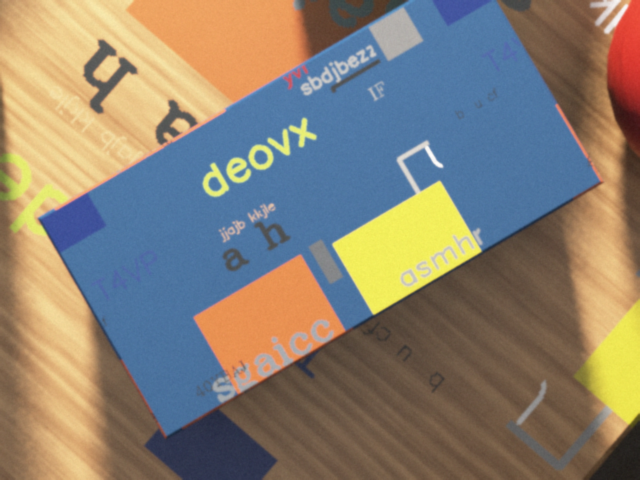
[INFO] foreground pick, the spot at pixel (170,123) vs the spot at pixel (328,114): The spot at pixel (328,114).
[INFO] sensor-to-spot at pixel (43,136) distance: 455 mm.
[INFO] the spot at pixel (43,136) / the spot at pixel (170,123) distance: 40 mm.
[INFO] Distance (the box @ (318,203), the spot at pixel (487,197)): 44 mm.
[INFO] the box @ (318,203) camera depth: 379 mm.
[INFO] front-most of the spot at pixel (487,197), the spot at pixel (525,39): The spot at pixel (487,197).
[INFO] Euclidean the spot at pixel (315,281)–the spot at pixel (328,114): 44 mm.
